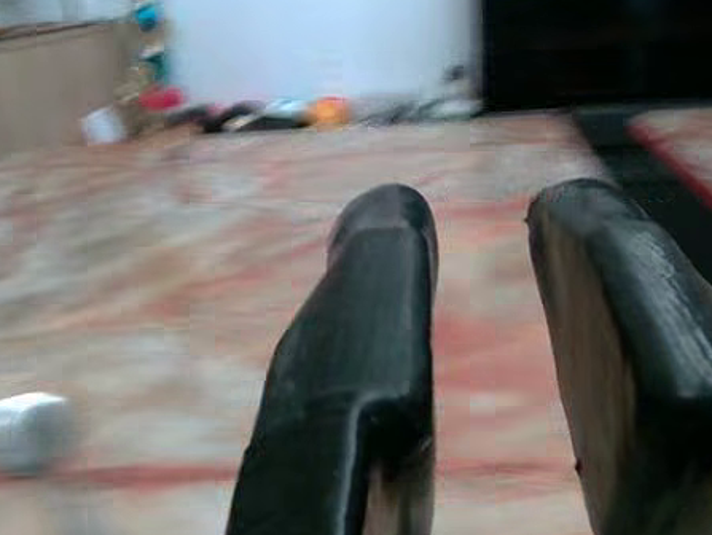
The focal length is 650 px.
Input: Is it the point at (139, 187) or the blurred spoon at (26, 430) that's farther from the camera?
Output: point at (139, 187)
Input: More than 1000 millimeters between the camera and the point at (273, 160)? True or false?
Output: false
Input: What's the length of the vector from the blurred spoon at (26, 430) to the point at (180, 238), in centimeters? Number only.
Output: 30
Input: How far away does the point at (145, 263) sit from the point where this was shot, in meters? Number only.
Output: 0.53
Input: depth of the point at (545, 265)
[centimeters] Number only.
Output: 10
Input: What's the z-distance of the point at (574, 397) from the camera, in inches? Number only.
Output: 3
